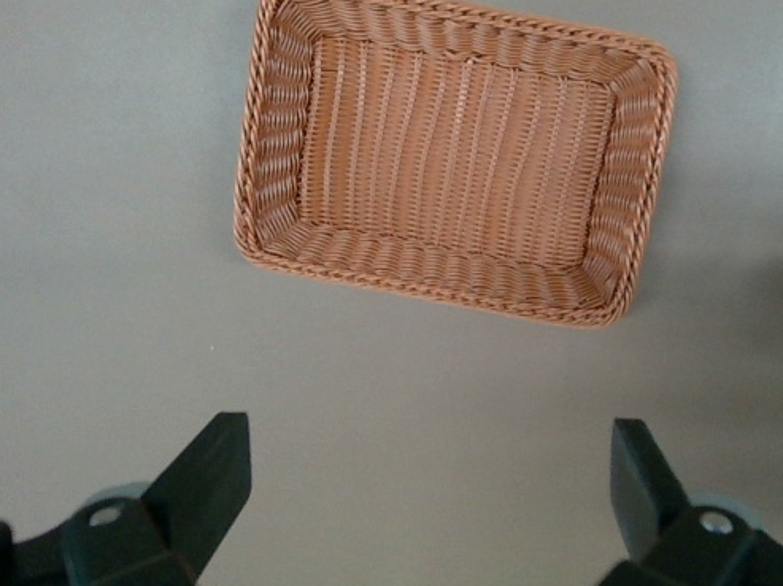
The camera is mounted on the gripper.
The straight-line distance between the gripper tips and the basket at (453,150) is 16.7 inches.
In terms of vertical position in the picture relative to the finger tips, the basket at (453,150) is further up.
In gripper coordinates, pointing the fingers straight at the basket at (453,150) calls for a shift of 0.2 inches left and 3.6 inches up.
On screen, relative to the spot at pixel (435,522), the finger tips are higher.
